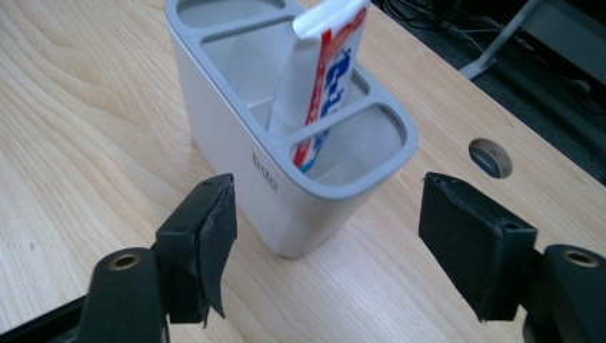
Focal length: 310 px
Question: Quick one: depth of the spot at (535,203)?
Answer: 302mm.

Question: Quick one: depth of the spot at (132,63)?
Answer: 284mm.

Question: Quick one: depth of the spot at (309,95)?
Answer: 149mm.

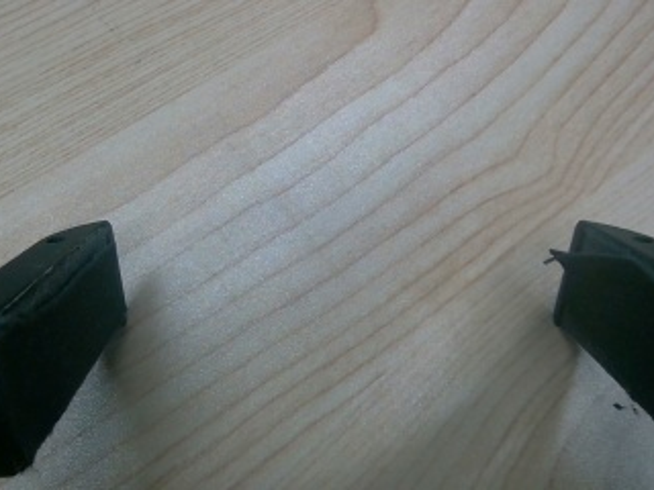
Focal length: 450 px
Question: Quick one: depth of the spot at (248,174)?
Answer: 109mm.

Question: Quick one: depth of the spot at (17,117)?
Answer: 111mm.

Question: Quick one: depth of the spot at (160,192)?
Answer: 106mm.

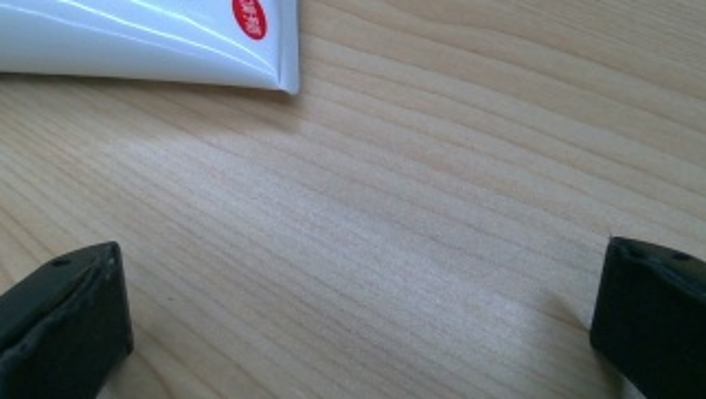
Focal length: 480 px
Question: Quick one: depth of the spot at (191,281)?
Answer: 101mm.

Question: Quick one: depth of the spot at (36,126)?
Answer: 117mm.

Question: Quick one: depth of the spot at (147,31)?
Answer: 110mm.

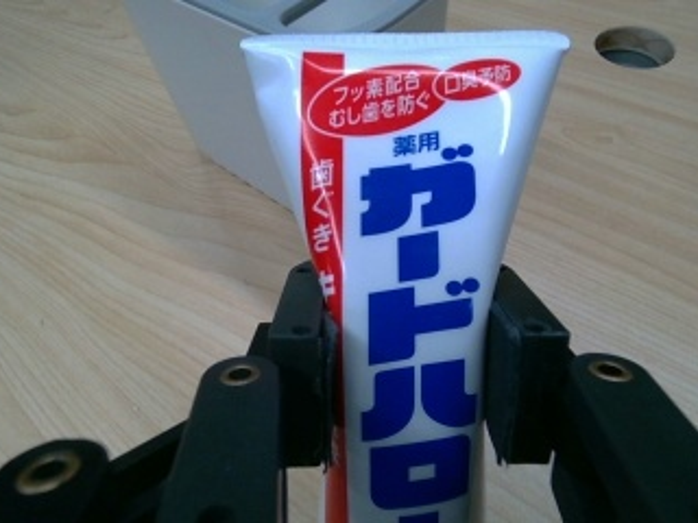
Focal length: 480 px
Question: Quick one: depth of the spot at (138,66)?
Answer: 354mm.

Question: Quick one: depth of the spot at (694,388)?
Answer: 185mm.

Question: Quick one: depth of the spot at (238,314)?
Answer: 226mm.

